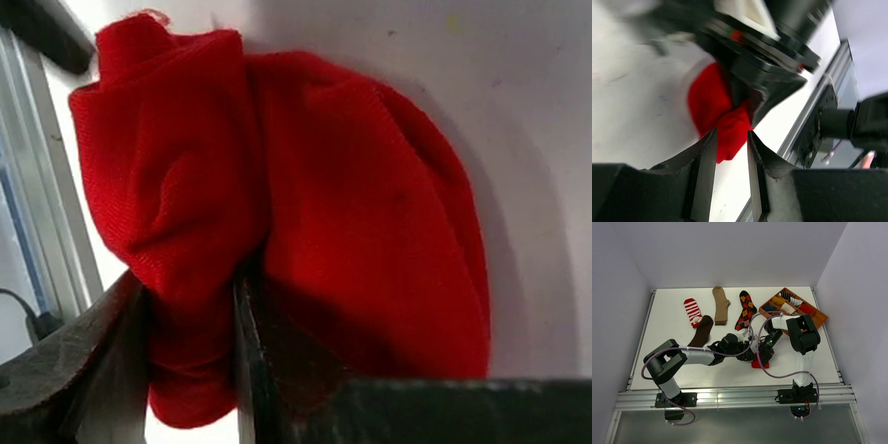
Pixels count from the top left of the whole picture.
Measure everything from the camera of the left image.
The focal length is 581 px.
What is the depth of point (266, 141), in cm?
12.0
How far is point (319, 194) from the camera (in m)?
0.109
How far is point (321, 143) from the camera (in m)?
0.108
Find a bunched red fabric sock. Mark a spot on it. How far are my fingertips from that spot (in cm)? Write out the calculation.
Where the fingertips would meet: pixel (193, 275), depth ≈ 14.9 cm
Bunched red fabric sock: pixel (350, 234), depth ≈ 10.5 cm
Forward = object depth − fingertip depth = 10.5 − 14.9 = -4.4 cm
Right of the fingertips ≈ 3.0 cm
Down from the fingertips ≈ -1.3 cm
Straight-line distance = √(forward² + right² + down²) = √((-4.4)² + 3.0² + (-1.3)²) = 5.5 cm
